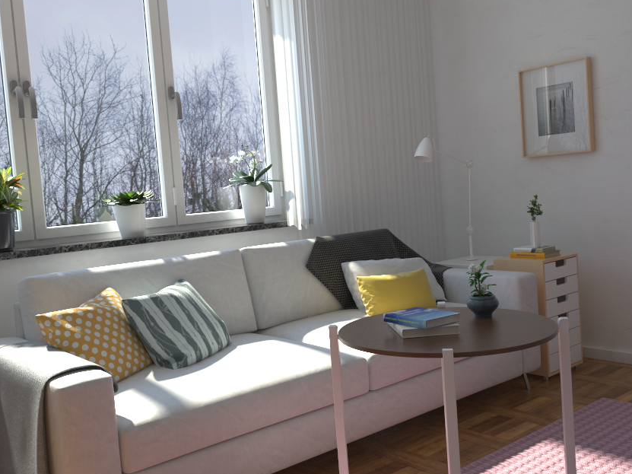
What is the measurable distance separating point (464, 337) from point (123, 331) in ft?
4.40

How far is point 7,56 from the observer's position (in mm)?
3061

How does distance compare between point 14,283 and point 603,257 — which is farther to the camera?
point 603,257

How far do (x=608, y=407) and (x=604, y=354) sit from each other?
2.88 ft

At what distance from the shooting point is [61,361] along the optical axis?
211 cm

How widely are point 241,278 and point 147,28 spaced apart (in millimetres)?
1449

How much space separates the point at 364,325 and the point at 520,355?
1.57m

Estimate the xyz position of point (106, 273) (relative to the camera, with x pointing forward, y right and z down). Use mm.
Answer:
(2810, -881, 154)

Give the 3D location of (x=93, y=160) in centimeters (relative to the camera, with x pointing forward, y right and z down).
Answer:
(337, -113, -38)

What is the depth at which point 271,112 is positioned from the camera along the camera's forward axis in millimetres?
4040

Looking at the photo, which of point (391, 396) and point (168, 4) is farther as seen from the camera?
point (168, 4)

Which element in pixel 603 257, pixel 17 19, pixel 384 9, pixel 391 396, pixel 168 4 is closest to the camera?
pixel 391 396

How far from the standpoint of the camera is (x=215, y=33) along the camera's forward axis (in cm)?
383

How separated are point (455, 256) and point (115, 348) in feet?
9.26

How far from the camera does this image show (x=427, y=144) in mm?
3837

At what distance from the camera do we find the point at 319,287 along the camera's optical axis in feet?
11.4

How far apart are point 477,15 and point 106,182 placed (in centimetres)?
257

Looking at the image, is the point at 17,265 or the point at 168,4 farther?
the point at 168,4

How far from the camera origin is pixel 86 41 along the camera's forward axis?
3341 millimetres

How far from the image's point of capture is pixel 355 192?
412 centimetres

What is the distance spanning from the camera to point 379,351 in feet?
5.75

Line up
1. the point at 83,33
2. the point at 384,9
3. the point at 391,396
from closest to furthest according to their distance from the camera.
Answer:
the point at 391,396 → the point at 83,33 → the point at 384,9

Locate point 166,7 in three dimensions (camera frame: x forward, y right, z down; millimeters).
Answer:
(3584, -803, -1227)
